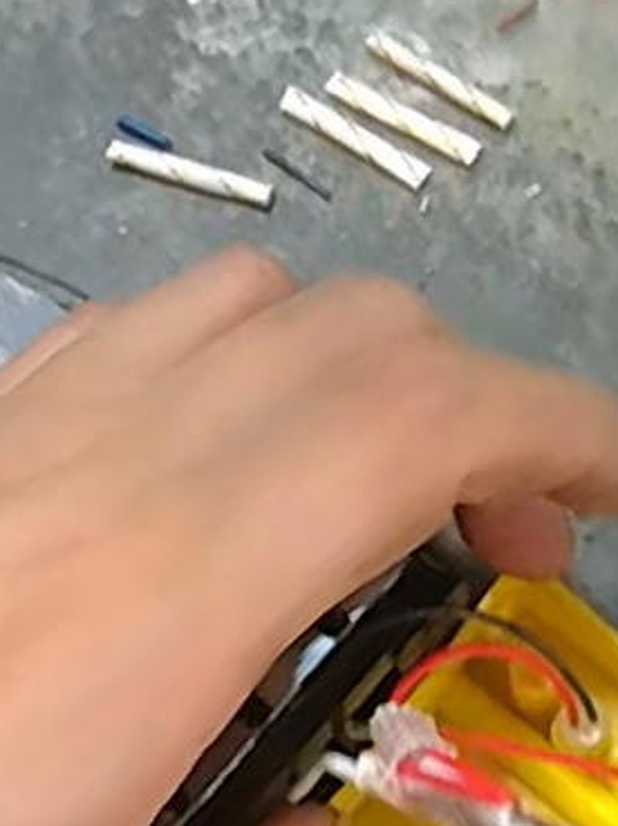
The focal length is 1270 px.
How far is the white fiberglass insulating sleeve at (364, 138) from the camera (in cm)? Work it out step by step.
Endpoints: (282, 94), (427, 182)
True size ≈ 3.0 cm
Size in pixels = √((427 - 282)² + (182 - 94)²) = 170 px
Distance = focal length × true size / size in pixels = 1270 × 3.0 / 170 = 22.4 cm
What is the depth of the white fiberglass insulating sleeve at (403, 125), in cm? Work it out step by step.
Endpoints: (328, 79), (478, 158)
True size ≈ 3.0 cm
Size in pixels = √((478 - 328)² + (158 - 79)²) = 170 px
Distance = focal length × true size / size in pixels = 1270 × 3.0 / 170 = 22.4 cm
